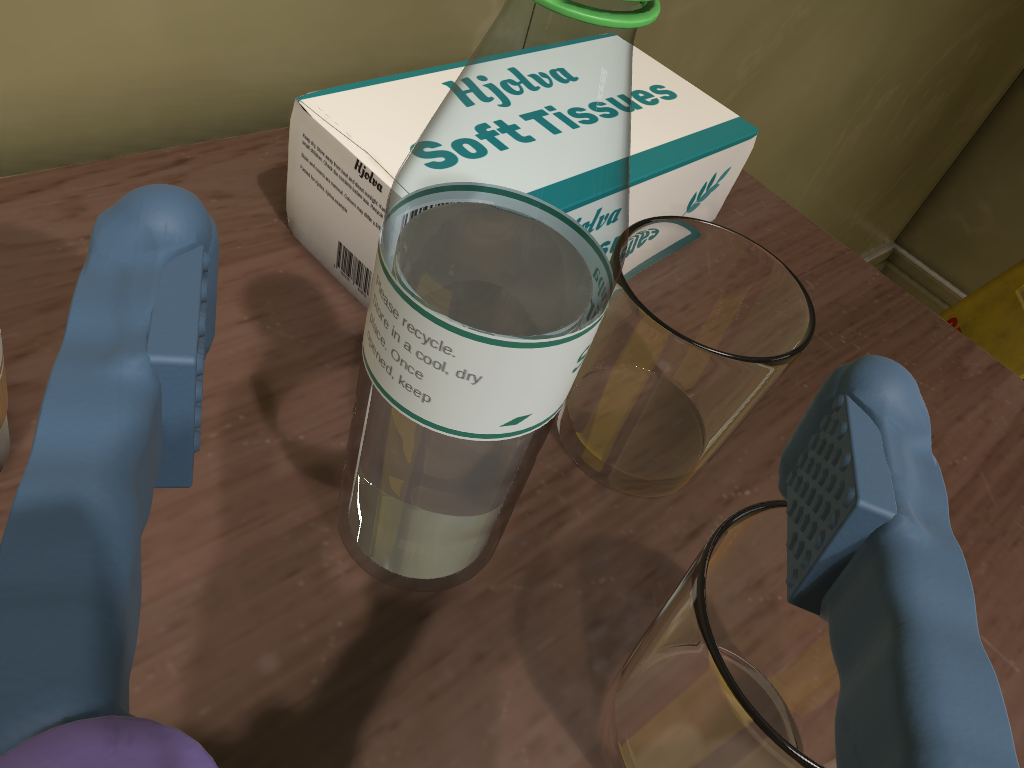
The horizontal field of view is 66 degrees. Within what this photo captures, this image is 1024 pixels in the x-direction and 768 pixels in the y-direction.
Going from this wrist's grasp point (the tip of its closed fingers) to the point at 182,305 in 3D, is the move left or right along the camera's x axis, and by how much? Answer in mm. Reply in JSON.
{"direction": "left", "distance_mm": 44}

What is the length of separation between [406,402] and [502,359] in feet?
0.11

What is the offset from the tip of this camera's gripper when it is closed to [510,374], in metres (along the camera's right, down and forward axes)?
(-0.003, 0.004, 0.060)

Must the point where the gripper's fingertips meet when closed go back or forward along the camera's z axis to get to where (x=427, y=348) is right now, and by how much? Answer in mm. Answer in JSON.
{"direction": "forward", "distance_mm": 58}

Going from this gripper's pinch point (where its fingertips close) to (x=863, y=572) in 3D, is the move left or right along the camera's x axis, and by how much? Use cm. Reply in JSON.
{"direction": "right", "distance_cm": 4.4}

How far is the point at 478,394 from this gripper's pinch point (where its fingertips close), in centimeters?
6.7

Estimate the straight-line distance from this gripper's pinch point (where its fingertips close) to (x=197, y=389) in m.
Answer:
0.06

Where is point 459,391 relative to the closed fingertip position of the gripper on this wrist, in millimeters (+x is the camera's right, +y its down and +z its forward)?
(-15, 9, 65)

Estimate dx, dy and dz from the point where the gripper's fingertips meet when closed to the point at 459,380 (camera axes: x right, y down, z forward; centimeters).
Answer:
(-1.5, 0.6, 6.2)

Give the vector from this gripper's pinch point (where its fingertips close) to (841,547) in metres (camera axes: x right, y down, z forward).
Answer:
(0.043, 0.029, -0.027)

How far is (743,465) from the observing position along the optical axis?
0.36 metres

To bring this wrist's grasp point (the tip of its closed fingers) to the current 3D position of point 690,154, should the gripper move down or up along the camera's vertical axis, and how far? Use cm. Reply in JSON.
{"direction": "up", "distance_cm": 10.9}

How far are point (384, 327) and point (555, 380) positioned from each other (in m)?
0.05

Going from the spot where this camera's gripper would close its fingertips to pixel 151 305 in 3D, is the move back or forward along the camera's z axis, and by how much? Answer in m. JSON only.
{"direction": "back", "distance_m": 0.036}

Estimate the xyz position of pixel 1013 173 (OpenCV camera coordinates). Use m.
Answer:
(0.975, -0.409, 1.536)

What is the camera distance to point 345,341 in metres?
0.35

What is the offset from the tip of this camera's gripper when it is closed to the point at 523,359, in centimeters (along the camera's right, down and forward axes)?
(0.1, 0.1, 5.7)

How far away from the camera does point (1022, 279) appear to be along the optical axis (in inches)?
49.36

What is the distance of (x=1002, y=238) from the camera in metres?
1.59

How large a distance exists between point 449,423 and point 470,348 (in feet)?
0.09
